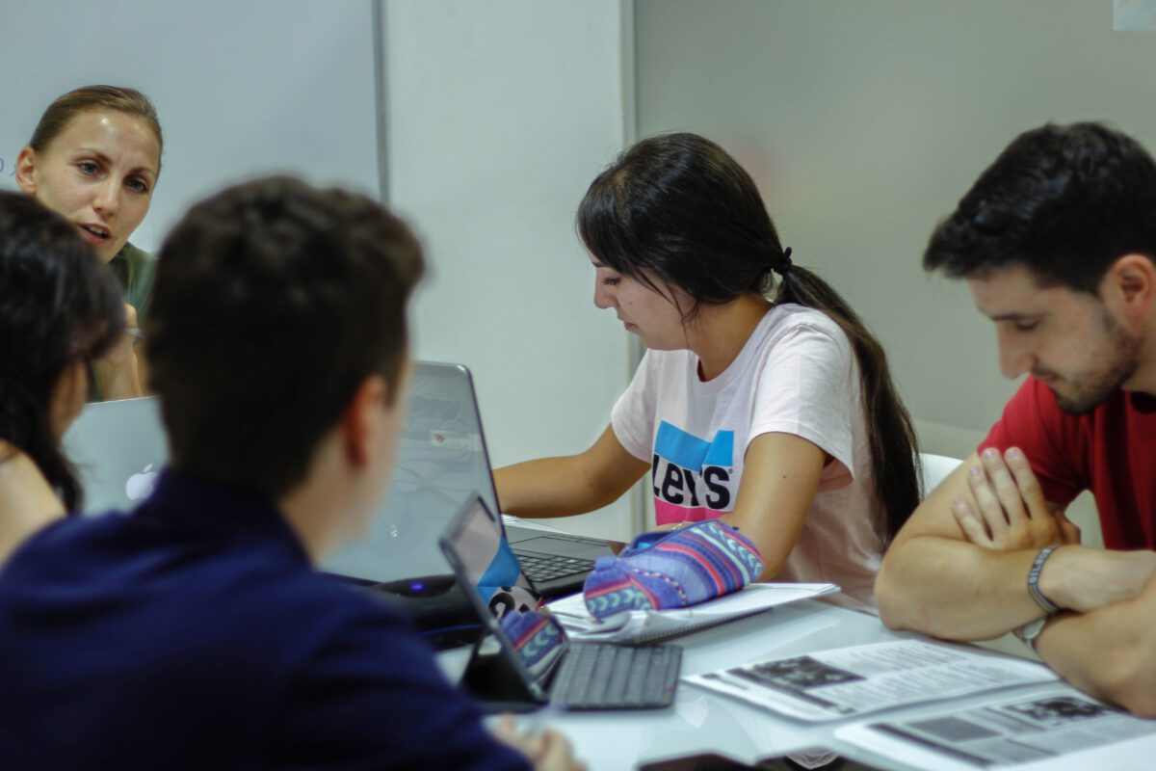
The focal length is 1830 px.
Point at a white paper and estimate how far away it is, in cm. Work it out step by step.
Location: (871, 678)
Endpoints: (683, 678), (1047, 668)
Size in the image = sqrt((1047 - 683)^2 + (678 - 668)^2) = 364 px
Real size ≈ 27.4 cm
Distance from the camera = focal length * real size / size in the image = 1830 * 27.4 / 364 = 137.8 cm
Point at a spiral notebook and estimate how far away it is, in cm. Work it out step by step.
Location: (680, 618)
Endpoints: (566, 629), (837, 590)
Size in the image = sqrt((837 - 566)^2 + (629 - 590)^2) = 274 px
Real size ≈ 22.1 cm
Distance from the camera = focal length * real size / size in the image = 1830 * 22.1 / 274 = 147.6 cm
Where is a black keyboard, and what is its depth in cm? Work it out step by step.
Location: (617, 677)
Endpoints: (554, 682), (677, 672)
Size in the image = sqrt((677 - 554)^2 + (682 - 672)^2) = 123 px
Real size ≈ 9.3 cm
Distance from the camera = focal length * real size / size in the image = 1830 * 9.3 / 123 = 138.4 cm
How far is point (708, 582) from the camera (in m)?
1.51
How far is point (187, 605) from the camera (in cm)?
98.1
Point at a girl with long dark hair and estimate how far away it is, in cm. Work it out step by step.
Location: (734, 377)
Endpoints: (619, 158), (859, 606)
Size in the image = sqrt((859 - 619)^2 + (606 - 158)^2) = 508 px
Real size ≈ 50.9 cm
Distance from the camera = focal length * real size / size in the image = 1830 * 50.9 / 508 = 183.4 cm
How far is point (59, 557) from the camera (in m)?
1.02
